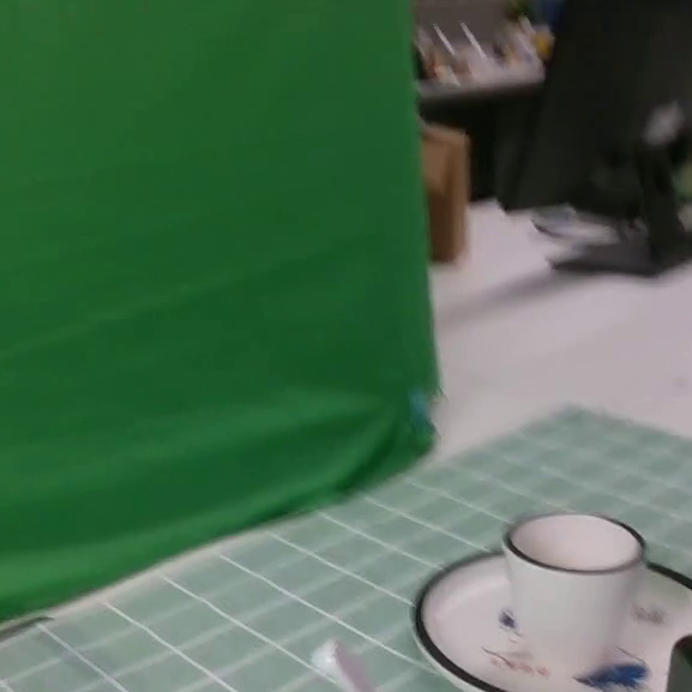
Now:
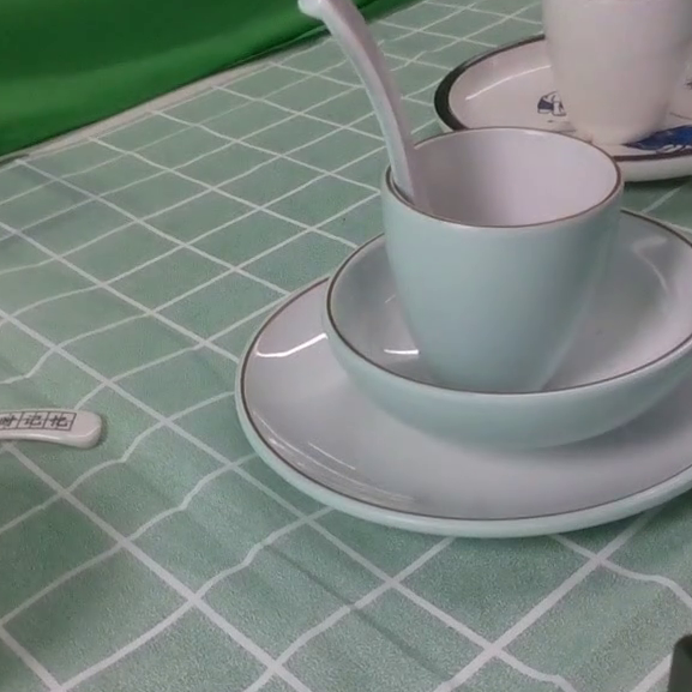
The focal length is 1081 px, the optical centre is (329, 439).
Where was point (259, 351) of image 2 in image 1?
out of view
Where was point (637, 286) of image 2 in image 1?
out of view
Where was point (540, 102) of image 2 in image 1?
[502, 616]
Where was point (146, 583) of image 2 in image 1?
out of view
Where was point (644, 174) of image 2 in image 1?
out of view
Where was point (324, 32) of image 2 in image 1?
[318, 505]
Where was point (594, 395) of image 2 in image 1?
out of view
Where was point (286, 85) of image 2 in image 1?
[283, 562]
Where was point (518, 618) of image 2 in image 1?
out of view
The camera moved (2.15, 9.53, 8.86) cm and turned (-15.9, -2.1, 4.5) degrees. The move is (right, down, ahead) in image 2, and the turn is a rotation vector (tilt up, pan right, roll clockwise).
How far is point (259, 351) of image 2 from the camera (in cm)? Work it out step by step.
Match in image 1: out of view, so can't triangulate
Estimated depth ≈ 39.9 cm
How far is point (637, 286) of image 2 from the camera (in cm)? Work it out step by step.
Match in image 1: out of view, so can't triangulate
Estimated depth ≈ 37.5 cm
